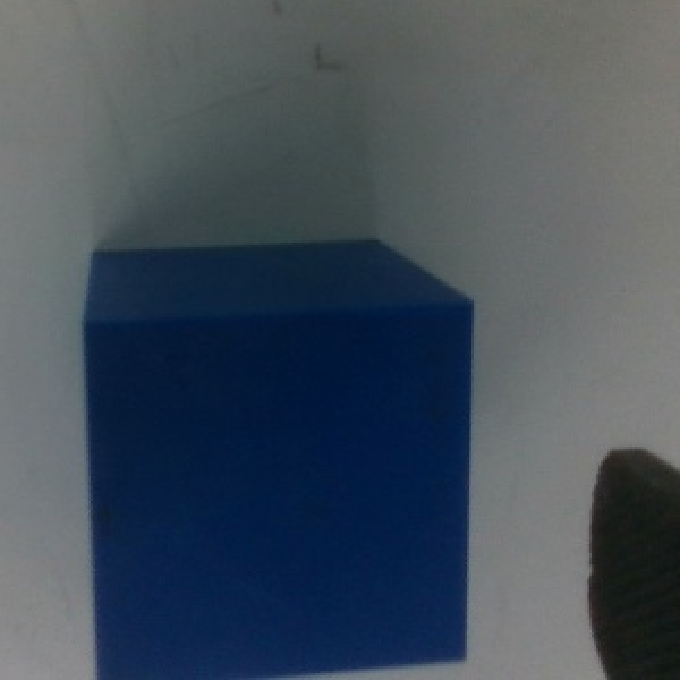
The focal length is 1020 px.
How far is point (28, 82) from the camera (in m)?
0.164
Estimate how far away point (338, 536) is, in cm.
13.7
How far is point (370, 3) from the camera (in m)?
0.169
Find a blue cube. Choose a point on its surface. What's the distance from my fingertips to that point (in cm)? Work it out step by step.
Where the fingertips would meet: at (278, 540), depth ≈ 11.9 cm
Blue cube: at (282, 352), depth ≈ 13.1 cm
Forward = object depth − fingertip depth = 13.1 − 11.9 = 1.2 cm
Right of the fingertips ≈ 0.1 cm
Down from the fingertips ≈ -2.1 cm
Straight-line distance = √(forward² + right² + down²) = √(1.2² + 0.1² + (-2.1)²) = 2.4 cm
